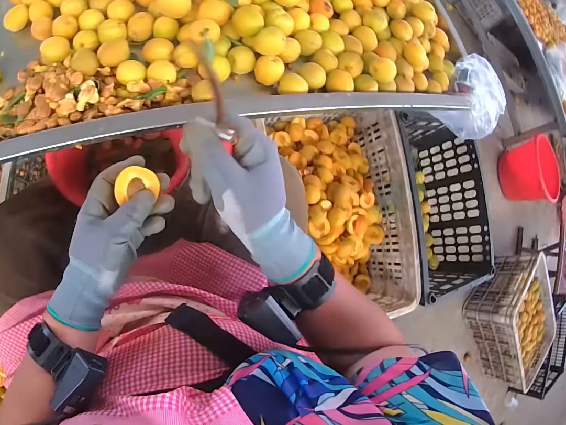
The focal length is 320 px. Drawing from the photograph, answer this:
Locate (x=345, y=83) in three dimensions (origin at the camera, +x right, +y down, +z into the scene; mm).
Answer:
(108, -202, 483)

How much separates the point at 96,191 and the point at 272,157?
176 mm

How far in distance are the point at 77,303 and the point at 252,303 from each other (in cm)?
15.9

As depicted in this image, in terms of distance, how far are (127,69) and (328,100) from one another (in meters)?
0.290

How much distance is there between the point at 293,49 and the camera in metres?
0.463

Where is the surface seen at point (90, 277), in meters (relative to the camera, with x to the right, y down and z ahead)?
(-0.170, 0.060, 0.248)

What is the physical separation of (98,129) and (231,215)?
0.778 feet

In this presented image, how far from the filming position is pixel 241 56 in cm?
43.3

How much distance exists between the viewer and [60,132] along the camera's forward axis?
12.87 inches

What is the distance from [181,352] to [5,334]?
241mm

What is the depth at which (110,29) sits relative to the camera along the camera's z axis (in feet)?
1.195

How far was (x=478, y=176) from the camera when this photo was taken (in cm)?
84.2

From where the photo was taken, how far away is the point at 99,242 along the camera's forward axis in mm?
253

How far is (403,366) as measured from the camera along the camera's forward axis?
27.8 centimetres

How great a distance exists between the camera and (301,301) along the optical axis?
289 millimetres

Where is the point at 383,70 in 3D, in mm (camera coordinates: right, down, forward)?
(178, -230, 483)

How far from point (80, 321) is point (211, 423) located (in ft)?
0.484

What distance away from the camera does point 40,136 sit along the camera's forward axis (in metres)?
0.317
